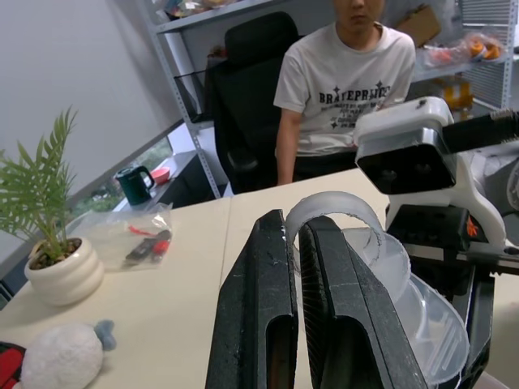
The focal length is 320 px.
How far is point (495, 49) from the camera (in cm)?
133.6
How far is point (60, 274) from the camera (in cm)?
45.4
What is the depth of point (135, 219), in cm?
60.2
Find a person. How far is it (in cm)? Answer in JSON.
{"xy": [345, 81], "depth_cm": 102.4}
